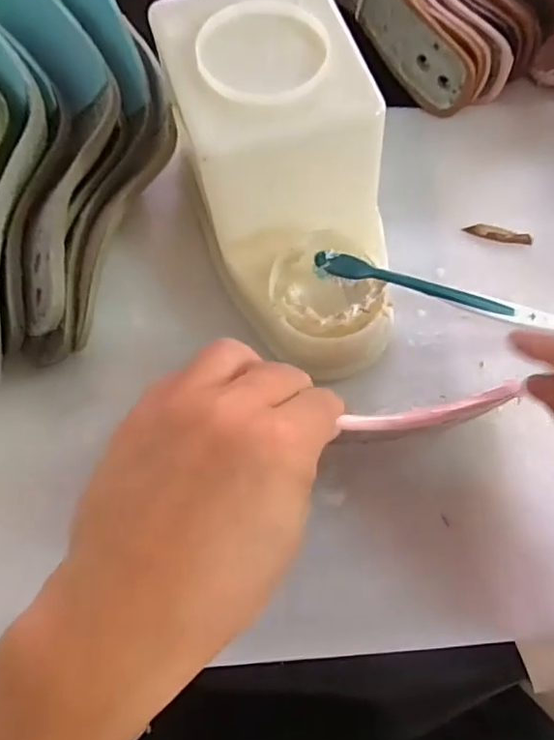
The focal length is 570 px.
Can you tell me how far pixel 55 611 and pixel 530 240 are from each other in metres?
0.345

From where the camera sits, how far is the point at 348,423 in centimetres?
28.2

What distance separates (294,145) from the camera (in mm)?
292

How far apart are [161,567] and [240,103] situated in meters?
0.219

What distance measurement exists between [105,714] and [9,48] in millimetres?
356

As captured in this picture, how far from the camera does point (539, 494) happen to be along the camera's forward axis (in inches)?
11.98

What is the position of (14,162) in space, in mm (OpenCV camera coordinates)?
(-144, -116, 351)

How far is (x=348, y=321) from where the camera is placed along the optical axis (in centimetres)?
32.0

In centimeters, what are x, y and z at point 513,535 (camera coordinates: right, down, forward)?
(13.2, 9.2, 29.8)

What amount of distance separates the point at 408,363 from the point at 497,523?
11.0cm

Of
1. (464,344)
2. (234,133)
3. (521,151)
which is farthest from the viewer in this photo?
(521,151)

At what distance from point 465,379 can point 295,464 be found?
17.5 centimetres

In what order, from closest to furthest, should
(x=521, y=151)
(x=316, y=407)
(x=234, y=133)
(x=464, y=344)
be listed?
(x=316, y=407), (x=234, y=133), (x=464, y=344), (x=521, y=151)

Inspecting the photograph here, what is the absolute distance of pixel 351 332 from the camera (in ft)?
1.056

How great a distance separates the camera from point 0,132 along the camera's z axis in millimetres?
368

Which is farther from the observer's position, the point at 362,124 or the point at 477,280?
the point at 477,280

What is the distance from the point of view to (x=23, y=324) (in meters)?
0.348

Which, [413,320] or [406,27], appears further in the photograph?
[406,27]

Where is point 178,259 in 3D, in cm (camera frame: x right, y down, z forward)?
(-6.4, -7.3, 40.2)

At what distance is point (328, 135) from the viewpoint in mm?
293

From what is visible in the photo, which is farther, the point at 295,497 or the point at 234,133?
the point at 234,133

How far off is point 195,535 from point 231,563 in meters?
0.017

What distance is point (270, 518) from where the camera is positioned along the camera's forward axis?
8.23 inches
